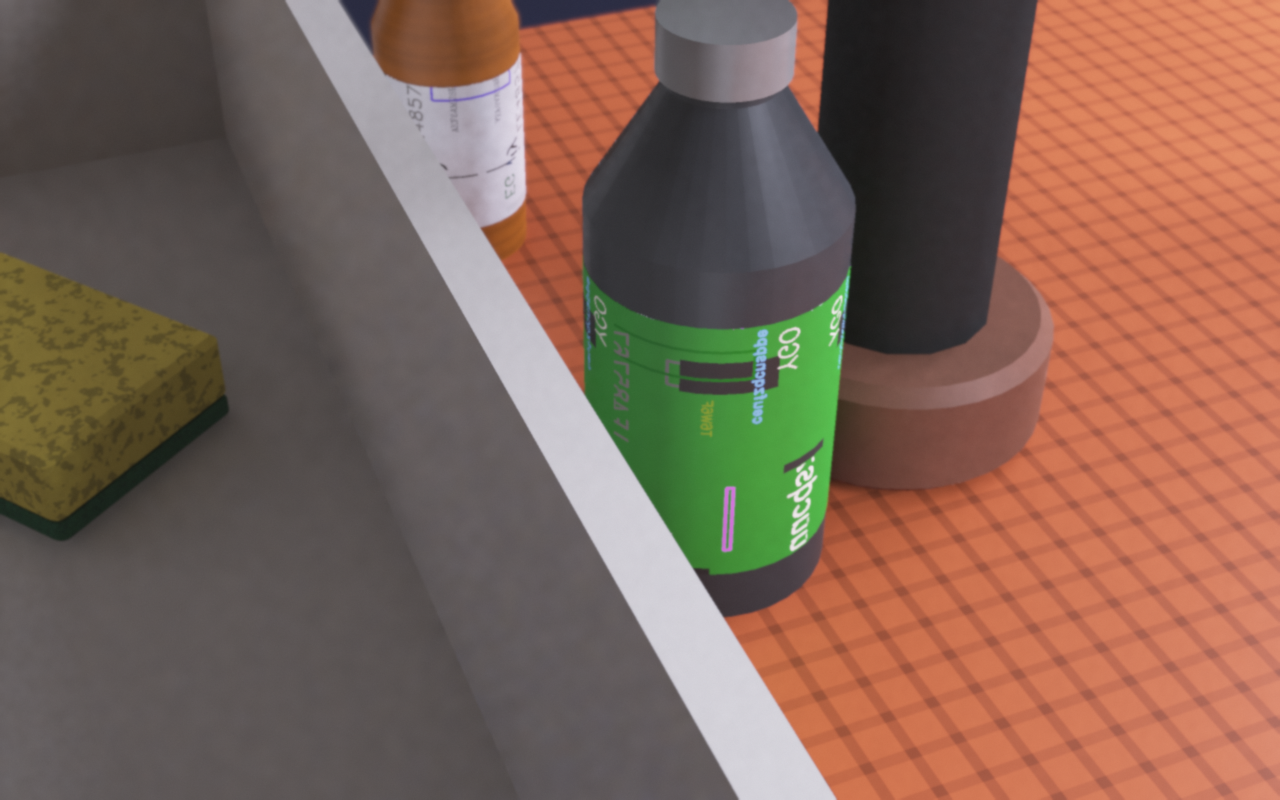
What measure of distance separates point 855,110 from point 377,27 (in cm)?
16.4

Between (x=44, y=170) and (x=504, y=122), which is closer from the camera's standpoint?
(x=504, y=122)

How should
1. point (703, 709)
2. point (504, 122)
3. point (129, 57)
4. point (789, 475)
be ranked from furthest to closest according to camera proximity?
point (129, 57) → point (504, 122) → point (789, 475) → point (703, 709)

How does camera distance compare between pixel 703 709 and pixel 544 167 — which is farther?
pixel 544 167

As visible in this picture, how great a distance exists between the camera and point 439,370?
1.168 ft

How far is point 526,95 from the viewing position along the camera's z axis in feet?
2.115

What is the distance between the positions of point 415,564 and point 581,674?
0.479ft

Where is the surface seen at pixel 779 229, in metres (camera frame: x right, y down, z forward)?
(0.030, -0.036, 0.368)

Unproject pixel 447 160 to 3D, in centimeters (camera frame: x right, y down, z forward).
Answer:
(-5.9, -7.3, 52.7)

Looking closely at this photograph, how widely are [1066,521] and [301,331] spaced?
22.9cm

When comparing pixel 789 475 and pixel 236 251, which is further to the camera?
pixel 236 251

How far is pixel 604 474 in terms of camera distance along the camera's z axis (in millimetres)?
287

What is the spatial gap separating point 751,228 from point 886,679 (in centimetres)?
11.9

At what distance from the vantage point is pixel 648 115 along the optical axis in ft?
1.224

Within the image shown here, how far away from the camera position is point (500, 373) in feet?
1.013

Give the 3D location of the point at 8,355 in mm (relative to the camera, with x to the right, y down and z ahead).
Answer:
(-169, -12, 463)

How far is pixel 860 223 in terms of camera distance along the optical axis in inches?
17.26

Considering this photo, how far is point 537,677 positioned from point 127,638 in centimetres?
13.3

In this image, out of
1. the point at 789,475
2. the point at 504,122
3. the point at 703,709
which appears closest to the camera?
the point at 703,709

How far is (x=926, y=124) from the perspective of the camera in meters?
0.416

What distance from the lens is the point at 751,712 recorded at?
0.807ft

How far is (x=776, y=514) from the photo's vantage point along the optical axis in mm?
414

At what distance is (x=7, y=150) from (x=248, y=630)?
24.6 centimetres
